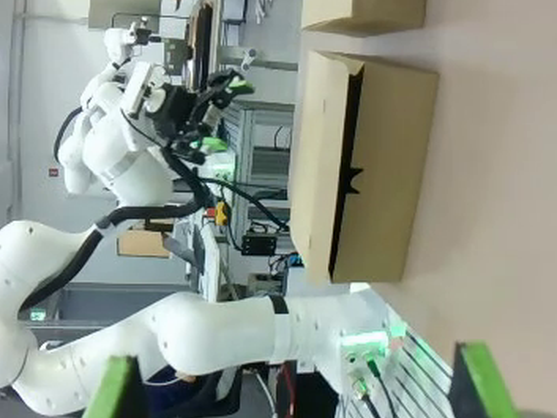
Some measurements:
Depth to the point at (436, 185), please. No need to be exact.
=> About 56 centimetres.
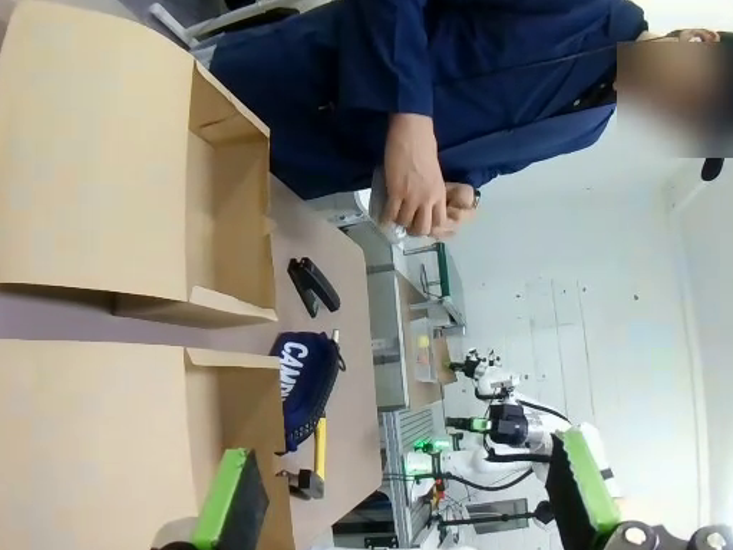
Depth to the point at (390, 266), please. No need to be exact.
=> About 201 centimetres.
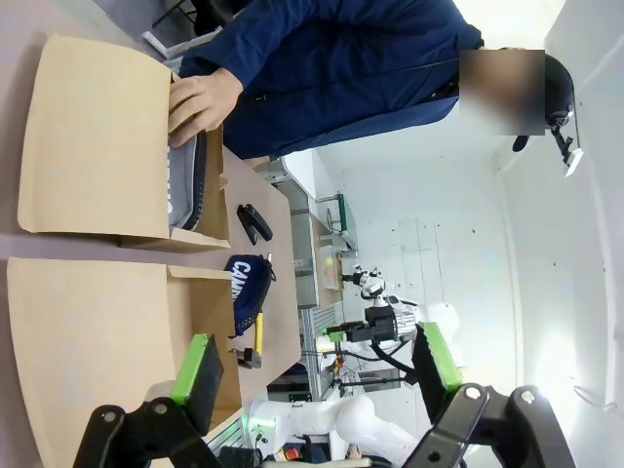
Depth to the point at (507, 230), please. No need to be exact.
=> About 345 centimetres.
